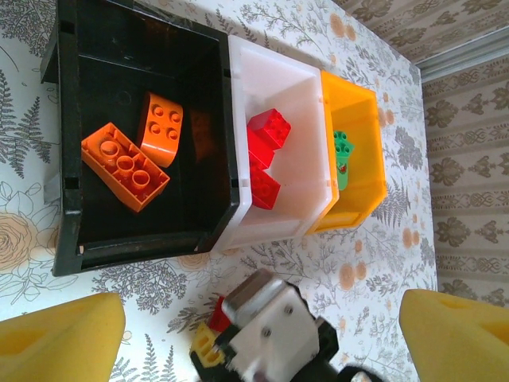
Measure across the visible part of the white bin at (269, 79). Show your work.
True size ≈ 18.2 cm
Edge pixels: (271, 240), (284, 56)
Size in the image = √((284 − 271)² + (240 − 56)²) = 184 px
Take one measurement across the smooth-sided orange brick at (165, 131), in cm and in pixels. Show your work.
True size ≈ 3.3 cm
Edge pixels: (140, 126), (180, 134)
Size in the image = √((180 − 140)² + (134 − 126)²) = 41 px
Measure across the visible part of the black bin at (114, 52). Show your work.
True size ≈ 11.8 cm
Edge pixels: (61, 137), (232, 127)
Size in the image = √((232 − 61)² + (137 − 127)²) = 171 px
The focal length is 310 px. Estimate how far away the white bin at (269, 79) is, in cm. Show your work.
Depth = focal length × true size ÷ size in the image = 310 × 18.2 ÷ 184 = 30.7 cm
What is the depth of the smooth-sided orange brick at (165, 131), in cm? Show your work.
Depth = focal length × true size ÷ size in the image = 310 × 3.3 ÷ 41 = 25.0 cm
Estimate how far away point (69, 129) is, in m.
0.170
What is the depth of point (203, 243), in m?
0.262
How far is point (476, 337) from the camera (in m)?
0.063
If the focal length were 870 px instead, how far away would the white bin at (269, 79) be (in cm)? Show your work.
Depth = focal length × true size ÷ size in the image = 870 × 18.2 ÷ 184 = 86.1 cm
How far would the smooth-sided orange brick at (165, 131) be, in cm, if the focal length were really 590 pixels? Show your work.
Depth = focal length × true size ÷ size in the image = 590 × 3.3 ÷ 41 = 47.5 cm
